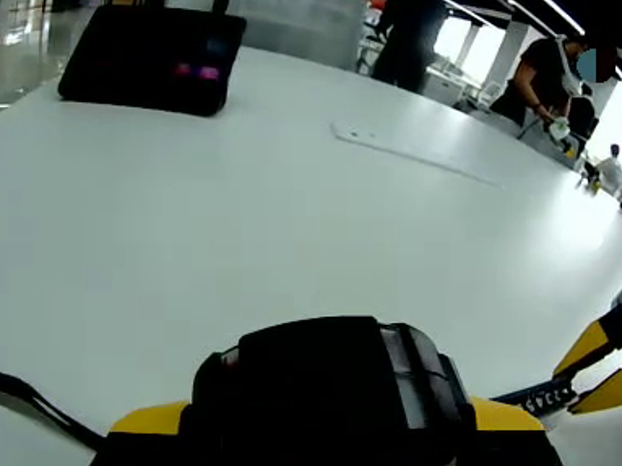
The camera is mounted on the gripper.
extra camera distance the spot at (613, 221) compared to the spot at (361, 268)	22 in
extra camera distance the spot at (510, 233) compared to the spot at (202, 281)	8 in
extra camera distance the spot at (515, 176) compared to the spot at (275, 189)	13 in
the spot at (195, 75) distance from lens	15 in
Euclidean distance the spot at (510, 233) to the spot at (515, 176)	13 in
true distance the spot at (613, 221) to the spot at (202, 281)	48 in
